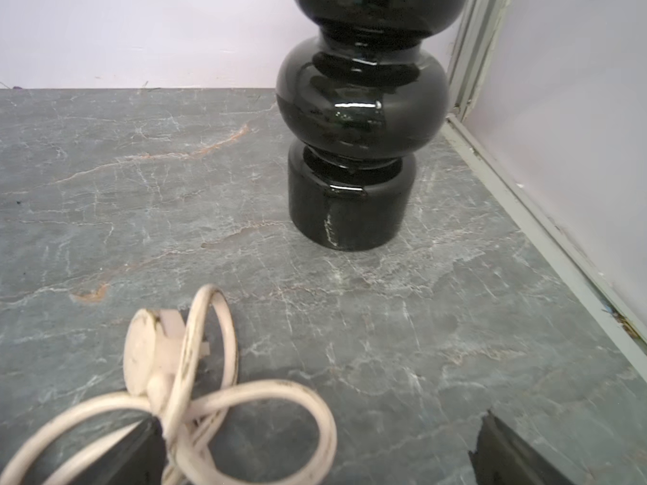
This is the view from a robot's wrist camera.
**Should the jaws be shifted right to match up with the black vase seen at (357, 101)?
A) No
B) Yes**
B)

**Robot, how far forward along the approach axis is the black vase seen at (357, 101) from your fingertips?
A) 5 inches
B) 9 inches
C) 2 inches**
A)

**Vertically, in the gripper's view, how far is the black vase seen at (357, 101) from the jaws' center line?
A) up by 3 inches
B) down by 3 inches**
A)

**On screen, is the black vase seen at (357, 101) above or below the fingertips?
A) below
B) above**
B)

